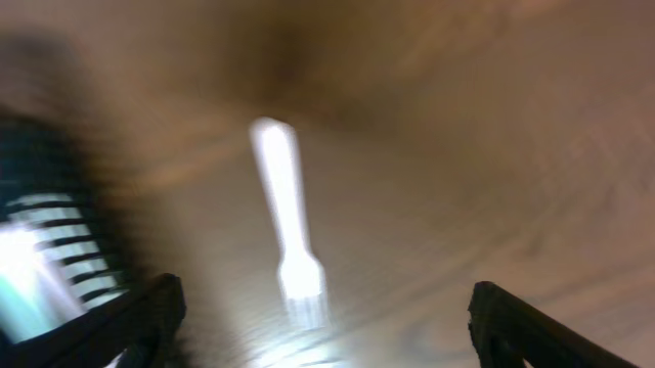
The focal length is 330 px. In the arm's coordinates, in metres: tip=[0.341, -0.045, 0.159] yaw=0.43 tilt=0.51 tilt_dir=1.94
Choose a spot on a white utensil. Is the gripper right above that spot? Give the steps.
White utensil: at (301, 275)
Where the gripper would land: (317, 245)
Offset right in the picture ~ -0.012 m
Offset up in the picture ~ -0.023 m
Picture right, in the arm's axes = (cos(yaw), sin(yaw)) = (cos(0.43), sin(0.43)) = (0.909, 0.417)
Picture up, in the arm's axes = (-sin(yaw), cos(yaw)) = (-0.417, 0.909)
Move = offset right * picture right + offset up * picture up = -0.012 * (0.909, 0.417) + (-0.023) * (-0.417, 0.909) = (-0.001, -0.026) m
Target = tip + move = (0.341, -0.045) + (-0.001, -0.026) = (0.340, -0.071) m
Distance to move = sqrt((-0.001)**2 + (-0.026)**2) = 0.026 m
Lined up (within 0.02 m)? 0.026 >= 0.02, so no
